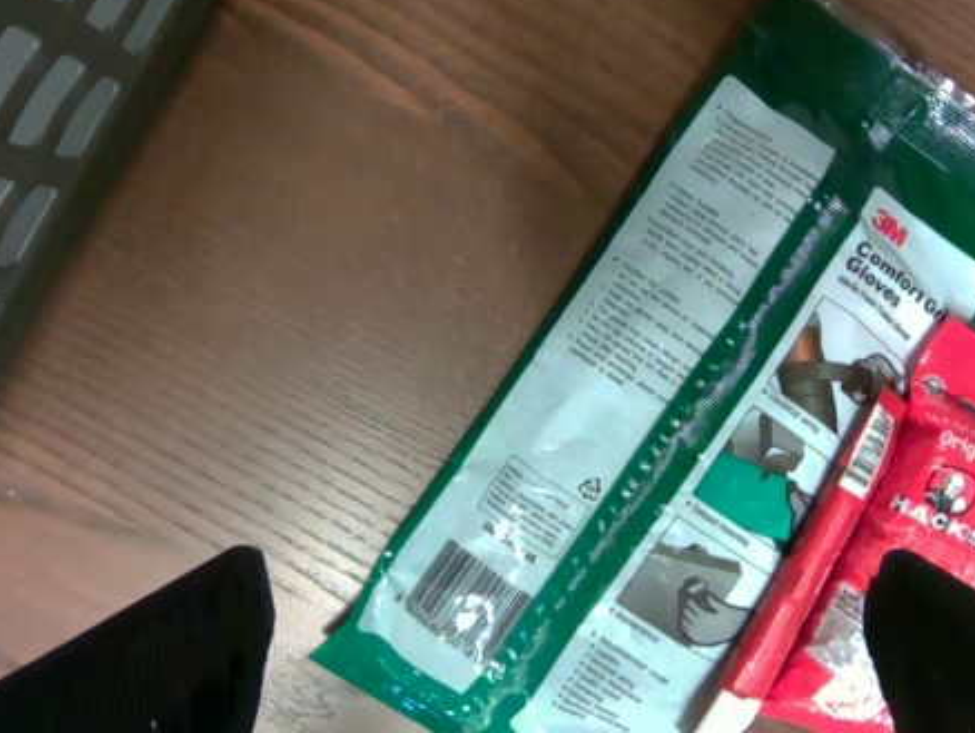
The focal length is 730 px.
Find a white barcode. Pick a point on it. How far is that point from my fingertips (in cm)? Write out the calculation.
Where the fingertips would meet: pixel (556, 588), depth ≈ 9.5 cm
White barcode: pixel (466, 602), depth ≈ 25.9 cm
Ahead = object depth - fingertip depth = 25.9 - 9.5 = 16.4 cm
Right of the fingertips ≈ -3.4 cm
Down from the fingertips ≈ 6.3 cm
Straight-line distance = sqrt(ahead^2 + right^2 + down^2) = sqrt(16.4^2 + (-3.4)^2 + 6.3^2) = 17.9 cm
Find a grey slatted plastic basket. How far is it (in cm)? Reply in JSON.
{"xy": [21, 30], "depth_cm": 16.0}
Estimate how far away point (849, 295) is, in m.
0.261
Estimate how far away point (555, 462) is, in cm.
25.8
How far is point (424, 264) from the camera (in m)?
0.269
